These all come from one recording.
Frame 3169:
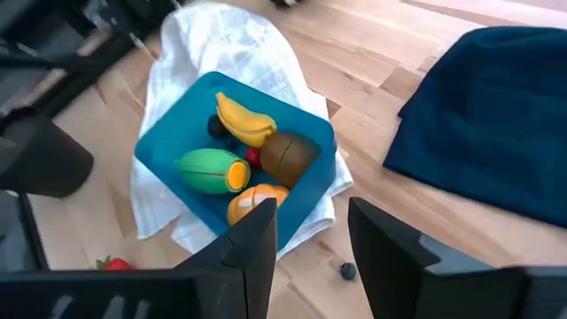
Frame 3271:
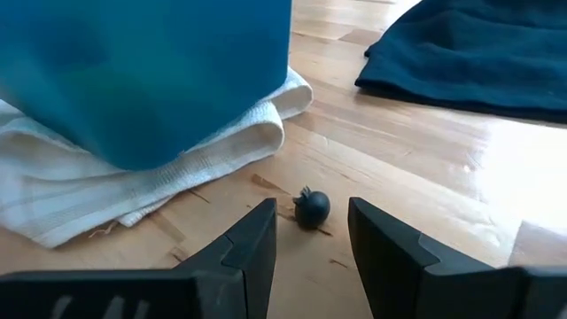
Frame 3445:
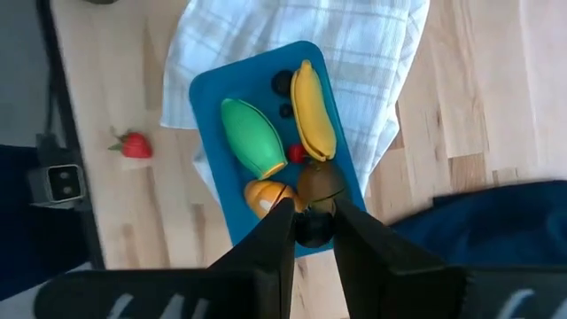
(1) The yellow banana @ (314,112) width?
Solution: 33 mm
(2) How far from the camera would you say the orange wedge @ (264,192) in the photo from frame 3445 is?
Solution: 296 mm
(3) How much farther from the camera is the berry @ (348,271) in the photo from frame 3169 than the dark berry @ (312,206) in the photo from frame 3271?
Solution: 138 mm
